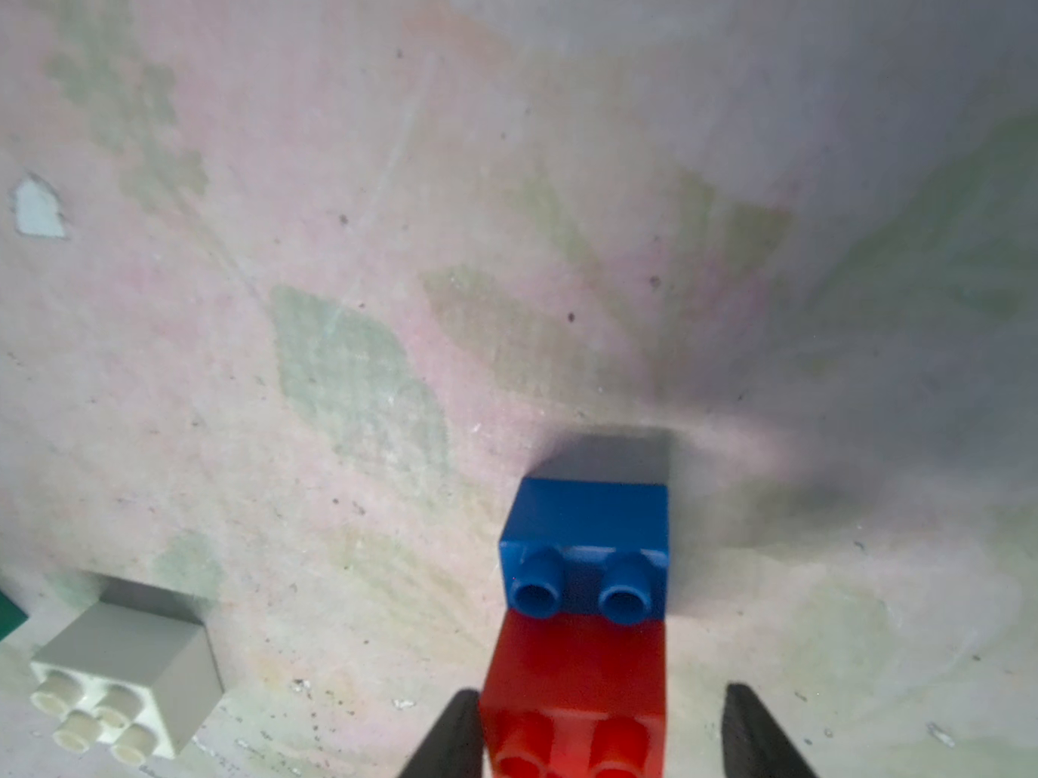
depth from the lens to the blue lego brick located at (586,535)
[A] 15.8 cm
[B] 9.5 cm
[B] 9.5 cm

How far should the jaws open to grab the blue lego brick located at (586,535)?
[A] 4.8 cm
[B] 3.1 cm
[B] 3.1 cm

